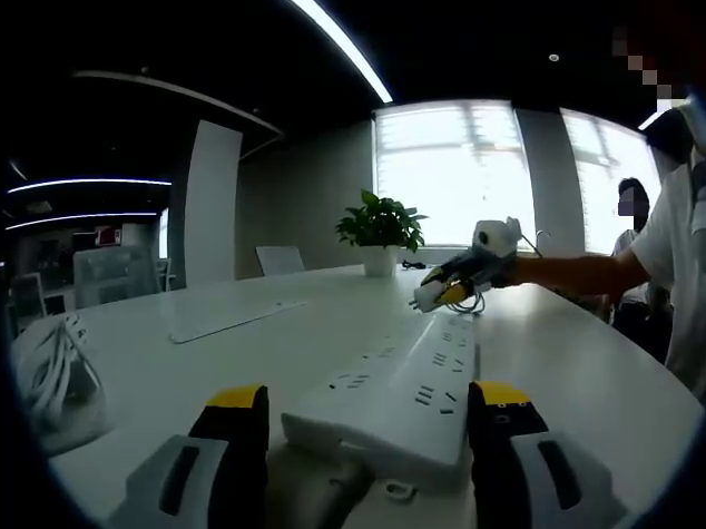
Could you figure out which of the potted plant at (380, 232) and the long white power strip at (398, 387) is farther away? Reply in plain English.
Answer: Of the potted plant at (380, 232) and the long white power strip at (398, 387), the one sitting further away is the potted plant.
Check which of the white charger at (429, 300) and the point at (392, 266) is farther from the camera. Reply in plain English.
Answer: Between the white charger at (429, 300) and the point at (392, 266), the one lying at greater depth is the point at (392, 266).
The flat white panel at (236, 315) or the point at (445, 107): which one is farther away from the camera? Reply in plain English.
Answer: Depth comparison of the flat white panel at (236, 315) and the point at (445, 107): the farther is the point at (445, 107).
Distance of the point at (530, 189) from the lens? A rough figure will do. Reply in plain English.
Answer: The distance between the lens and the point at (530, 189) is 181 centimetres.
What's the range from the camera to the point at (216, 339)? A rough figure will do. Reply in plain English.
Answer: In this image, the depth of the point at (216, 339) is roughly 25 centimetres.
